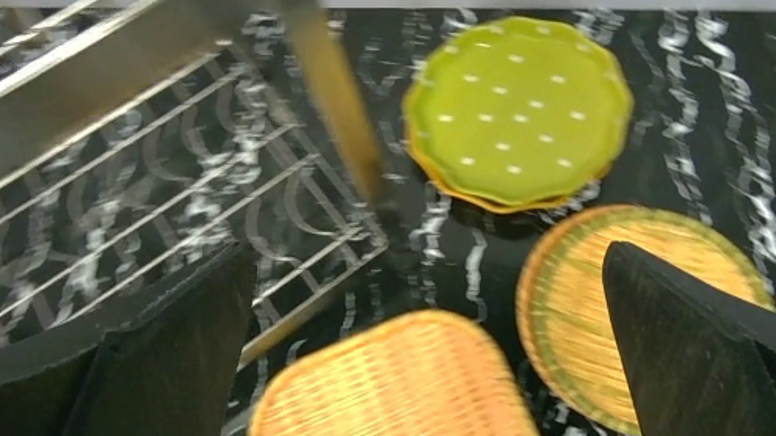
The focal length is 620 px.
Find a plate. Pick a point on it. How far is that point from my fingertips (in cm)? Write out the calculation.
Where the fingertips would meet: pixel (426, 257), depth ≈ 14.9 cm
Plate: pixel (516, 109), depth ≈ 56.5 cm
Forward = object depth - fingertip depth = 56.5 - 14.9 = 41.6 cm
Right of the fingertips ≈ 7.7 cm
Down from the fingertips ≈ -8.2 cm
Straight-line distance = sqrt(forward^2 + right^2 + down^2) = sqrt(41.6^2 + 7.7^2 + (-8.2)^2) = 43.1 cm
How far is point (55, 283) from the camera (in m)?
0.556
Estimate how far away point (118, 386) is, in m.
0.086
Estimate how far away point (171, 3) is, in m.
0.209
